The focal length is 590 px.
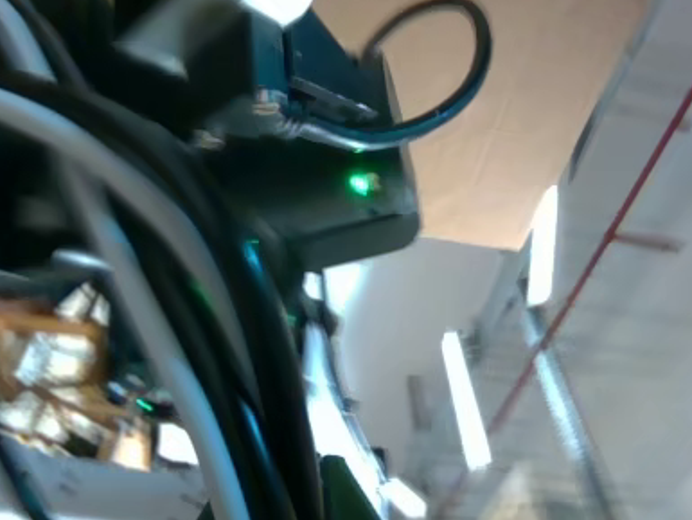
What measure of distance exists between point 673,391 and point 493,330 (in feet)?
4.370

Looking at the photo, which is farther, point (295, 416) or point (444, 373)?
point (444, 373)

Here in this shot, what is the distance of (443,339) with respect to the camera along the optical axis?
425.7 centimetres

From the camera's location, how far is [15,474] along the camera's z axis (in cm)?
40.2

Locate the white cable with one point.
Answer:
[198, 425]

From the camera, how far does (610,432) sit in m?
3.194

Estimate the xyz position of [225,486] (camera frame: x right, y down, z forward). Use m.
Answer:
(-0.014, 0.027, 0.067)

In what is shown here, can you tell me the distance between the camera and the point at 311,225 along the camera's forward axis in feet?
0.671

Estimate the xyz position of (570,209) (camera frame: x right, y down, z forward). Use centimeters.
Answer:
(117.6, -26.3, 321.5)

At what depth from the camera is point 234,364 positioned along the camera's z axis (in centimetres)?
7.1

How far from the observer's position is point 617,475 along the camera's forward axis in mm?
3110

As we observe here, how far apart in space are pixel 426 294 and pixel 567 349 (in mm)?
947

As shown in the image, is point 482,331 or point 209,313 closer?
point 209,313

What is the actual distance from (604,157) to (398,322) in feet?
5.733

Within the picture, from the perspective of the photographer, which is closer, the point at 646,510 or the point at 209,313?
the point at 209,313

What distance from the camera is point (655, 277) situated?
3017 mm

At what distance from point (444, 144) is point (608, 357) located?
2.790 meters

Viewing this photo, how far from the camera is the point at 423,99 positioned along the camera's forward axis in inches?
32.56
